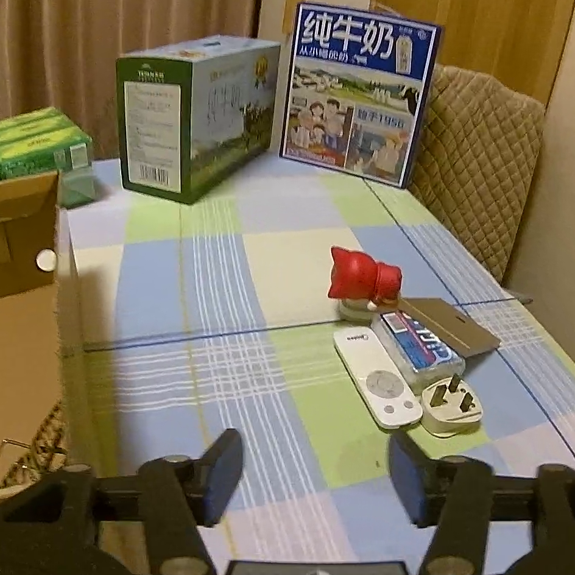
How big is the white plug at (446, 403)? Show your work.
Real size ~ 4.6 cm
Edge pixels: (438, 381), (459, 433)
Apparent size = sqrt((459 - 438)**2 + (433 - 381)**2) = 56 px
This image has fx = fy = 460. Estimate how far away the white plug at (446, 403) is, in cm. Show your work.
Depth = focal length * real size / apparent size = 460 * 4.6 / 56 = 37.8 cm
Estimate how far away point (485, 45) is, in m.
0.752
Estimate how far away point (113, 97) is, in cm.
127.3
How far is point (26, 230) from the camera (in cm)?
37.5
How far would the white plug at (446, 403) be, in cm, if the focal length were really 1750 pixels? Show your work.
Depth = focal length * real size / apparent size = 1750 * 4.6 / 56 = 143.7 cm
